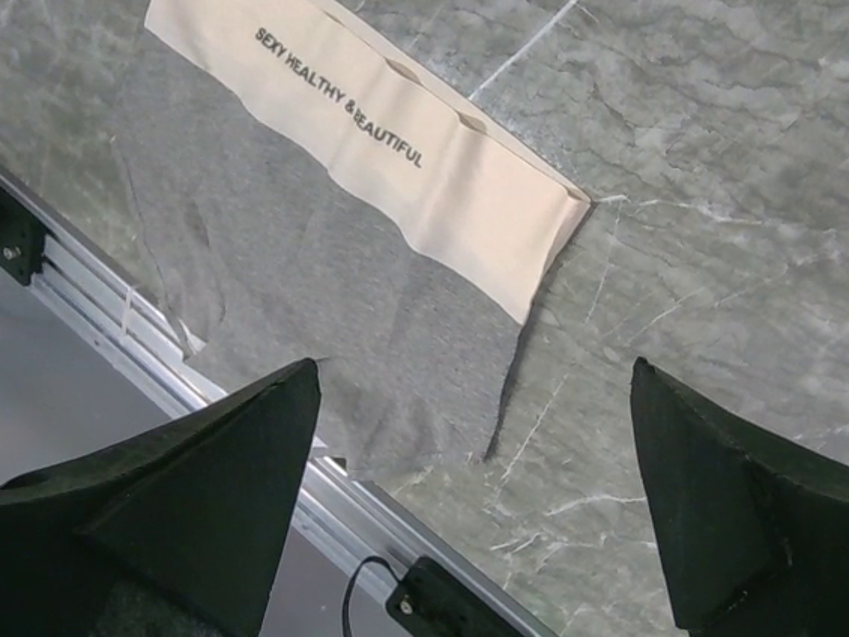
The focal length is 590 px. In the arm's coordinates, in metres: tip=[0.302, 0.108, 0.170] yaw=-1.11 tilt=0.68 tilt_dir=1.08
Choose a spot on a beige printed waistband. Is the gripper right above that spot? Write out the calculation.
Beige printed waistband: at (469, 196)
Spot straight below the gripper: (626, 239)
Gap right in the picture ≈ -0.082 m
Gap up in the picture ≈ 0.016 m
Picture right, in the arm's axes = (cos(yaw), sin(yaw)) = (cos(-1.11), sin(-1.11)) = (0.445, -0.896)
Picture up, in the arm's axes = (-sin(yaw), cos(yaw)) = (0.896, 0.445)
Move = gap right × picture right + gap up × picture up = -0.082 × (0.445, -0.896) + 0.016 × (0.896, 0.445) = (-0.022, 0.081) m
Goal = tip + move = (0.302, 0.108) + (-0.022, 0.081) = (0.280, 0.189) m
Length of the move = √((-0.022)² + 0.081²) = 0.084 m
Lined up (within 0.02 m)? 0.084 ≥ 0.02, so no
